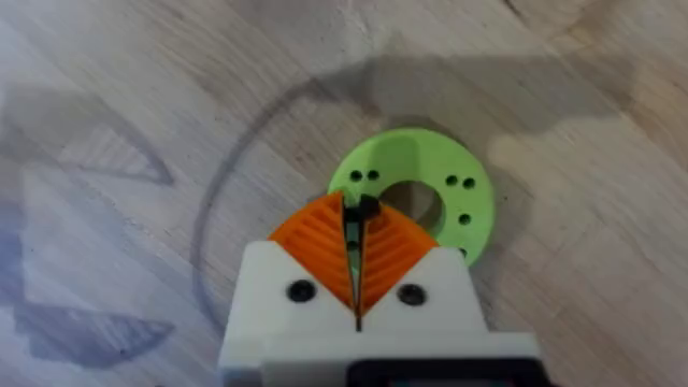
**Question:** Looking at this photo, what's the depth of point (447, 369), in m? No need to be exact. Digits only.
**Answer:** 0.10

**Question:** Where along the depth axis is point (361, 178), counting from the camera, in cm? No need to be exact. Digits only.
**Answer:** 19

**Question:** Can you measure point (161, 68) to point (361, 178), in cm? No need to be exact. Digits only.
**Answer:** 13

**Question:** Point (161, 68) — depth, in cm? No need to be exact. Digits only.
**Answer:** 21

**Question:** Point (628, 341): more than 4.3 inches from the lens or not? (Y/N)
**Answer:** Y

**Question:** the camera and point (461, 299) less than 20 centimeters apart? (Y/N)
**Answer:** Y

